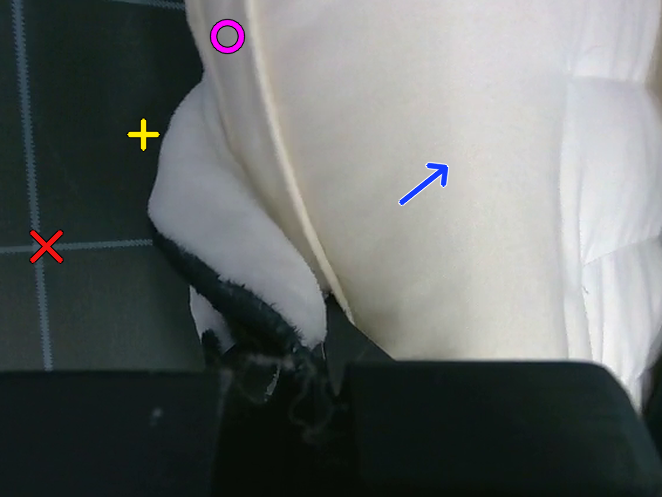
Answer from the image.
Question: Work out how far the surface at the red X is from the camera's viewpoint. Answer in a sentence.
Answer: The camera is separated from the surface at the red X by 20.1 centimetres.

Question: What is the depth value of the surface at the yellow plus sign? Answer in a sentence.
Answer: From the look of it, the surface at the yellow plus sign is 20.8 centimetres from the camera.

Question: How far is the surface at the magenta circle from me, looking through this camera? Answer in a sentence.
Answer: The photo places the surface at the magenta circle at a depth of 11.7 centimetres.

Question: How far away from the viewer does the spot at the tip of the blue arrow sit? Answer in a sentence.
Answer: The depth of the spot at the tip of the blue arrow is 14.6 centimetres.

